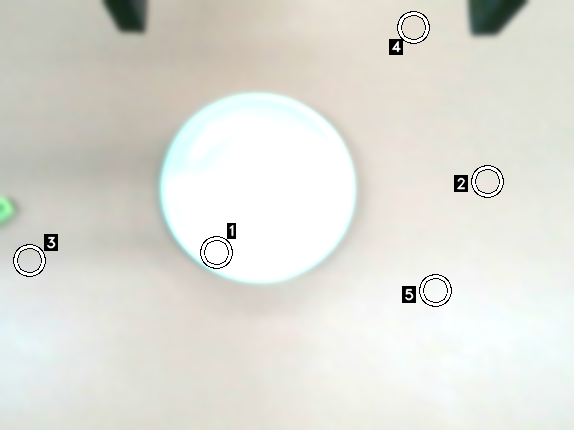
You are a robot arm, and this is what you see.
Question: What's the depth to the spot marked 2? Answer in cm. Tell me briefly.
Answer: Approximately 60.4 centimeters.

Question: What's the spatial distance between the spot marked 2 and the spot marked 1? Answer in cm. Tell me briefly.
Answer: Roughly 30.7 centimeters.

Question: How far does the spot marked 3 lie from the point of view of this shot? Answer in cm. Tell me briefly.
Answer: Around 58.7 centimeters.

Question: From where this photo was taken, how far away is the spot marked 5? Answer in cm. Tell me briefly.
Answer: Somewhere near 58.6 centimeters.

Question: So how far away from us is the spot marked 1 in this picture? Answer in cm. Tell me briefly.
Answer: It's roughly 58.0 centimeters from the lens.

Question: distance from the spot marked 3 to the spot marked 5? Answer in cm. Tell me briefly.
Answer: Straight line: 44.1 centimeters.

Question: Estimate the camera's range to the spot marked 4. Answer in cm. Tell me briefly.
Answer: I'd say 63.1 centimeters.

